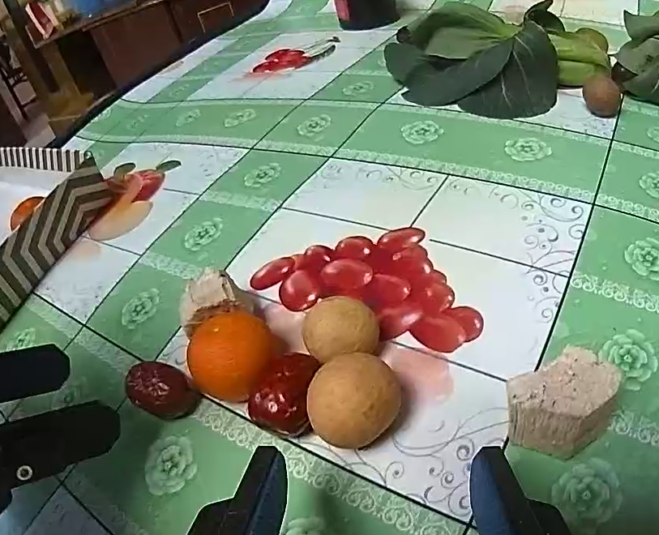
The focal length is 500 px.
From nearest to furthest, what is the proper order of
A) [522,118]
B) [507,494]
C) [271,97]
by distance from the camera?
[507,494]
[522,118]
[271,97]

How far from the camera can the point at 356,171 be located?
24.7 cm

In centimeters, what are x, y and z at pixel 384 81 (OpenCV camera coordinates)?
(3.5, -12.7, 32.3)

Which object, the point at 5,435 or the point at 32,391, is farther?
the point at 32,391

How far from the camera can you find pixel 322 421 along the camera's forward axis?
13.2 centimetres

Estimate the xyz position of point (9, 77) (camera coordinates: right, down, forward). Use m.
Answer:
(-2.755, -1.722, 3.448)

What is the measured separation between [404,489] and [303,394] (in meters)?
0.04

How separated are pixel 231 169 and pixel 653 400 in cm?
24.2

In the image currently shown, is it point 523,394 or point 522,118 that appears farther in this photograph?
point 522,118

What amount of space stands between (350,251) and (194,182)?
12.8 cm

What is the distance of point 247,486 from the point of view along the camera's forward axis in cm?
9.6

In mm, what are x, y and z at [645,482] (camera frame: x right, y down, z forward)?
(88, 58, 109)

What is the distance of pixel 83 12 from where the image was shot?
57.58 inches

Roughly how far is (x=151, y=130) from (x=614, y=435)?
371 millimetres

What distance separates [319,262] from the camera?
20.4 centimetres

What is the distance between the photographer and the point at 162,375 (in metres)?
0.17

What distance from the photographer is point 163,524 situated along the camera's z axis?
0.456ft

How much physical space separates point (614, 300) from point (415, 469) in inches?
3.63

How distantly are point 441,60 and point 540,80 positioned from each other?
0.212 feet

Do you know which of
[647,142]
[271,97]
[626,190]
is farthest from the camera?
[271,97]

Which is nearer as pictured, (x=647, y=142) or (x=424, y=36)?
(x=647, y=142)

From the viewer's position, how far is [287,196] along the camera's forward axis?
24.5 centimetres

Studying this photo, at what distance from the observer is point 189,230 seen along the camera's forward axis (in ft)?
0.82
